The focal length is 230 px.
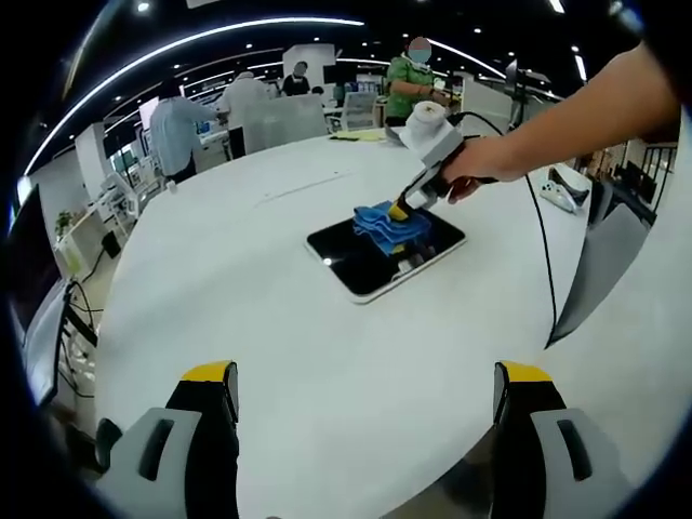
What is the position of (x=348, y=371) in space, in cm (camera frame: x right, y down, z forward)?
(-1.1, 10.9, 21.7)

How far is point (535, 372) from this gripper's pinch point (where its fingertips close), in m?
0.098

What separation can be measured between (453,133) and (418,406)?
0.312 m

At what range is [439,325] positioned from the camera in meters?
0.252

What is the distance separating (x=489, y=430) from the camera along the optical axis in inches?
6.00

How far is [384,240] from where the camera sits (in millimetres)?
357

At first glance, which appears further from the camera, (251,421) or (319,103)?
(319,103)

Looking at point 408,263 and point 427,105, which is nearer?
point 427,105

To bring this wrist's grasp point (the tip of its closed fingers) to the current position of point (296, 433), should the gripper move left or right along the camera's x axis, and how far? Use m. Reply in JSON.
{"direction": "left", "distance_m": 0.057}

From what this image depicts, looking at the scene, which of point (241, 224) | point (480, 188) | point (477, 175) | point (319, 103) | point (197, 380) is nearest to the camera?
point (197, 380)

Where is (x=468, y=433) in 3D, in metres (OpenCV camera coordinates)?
(0.105, 0.161, 0.156)

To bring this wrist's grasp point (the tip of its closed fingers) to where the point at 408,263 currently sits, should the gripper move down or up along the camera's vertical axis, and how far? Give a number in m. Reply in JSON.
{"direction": "up", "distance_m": 0.053}

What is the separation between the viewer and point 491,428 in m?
0.154

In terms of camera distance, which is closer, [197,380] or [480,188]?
[197,380]

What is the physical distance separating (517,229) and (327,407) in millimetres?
474

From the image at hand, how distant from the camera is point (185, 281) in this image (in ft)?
1.034

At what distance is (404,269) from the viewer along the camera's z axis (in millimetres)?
317

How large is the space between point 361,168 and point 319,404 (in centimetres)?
61.8

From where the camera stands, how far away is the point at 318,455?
0.495 feet

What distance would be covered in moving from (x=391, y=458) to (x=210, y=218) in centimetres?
58.2

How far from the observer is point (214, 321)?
0.260m

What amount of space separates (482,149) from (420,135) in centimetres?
8.1

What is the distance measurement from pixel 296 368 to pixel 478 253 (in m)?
0.321

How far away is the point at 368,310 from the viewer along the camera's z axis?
27.3 cm

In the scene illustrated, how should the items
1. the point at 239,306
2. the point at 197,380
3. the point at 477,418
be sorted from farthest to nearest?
1. the point at 239,306
2. the point at 477,418
3. the point at 197,380

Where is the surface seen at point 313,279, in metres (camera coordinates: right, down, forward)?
(-0.065, 0.020, 0.313)

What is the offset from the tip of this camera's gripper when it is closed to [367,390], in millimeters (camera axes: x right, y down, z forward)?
(10, 73, 77)
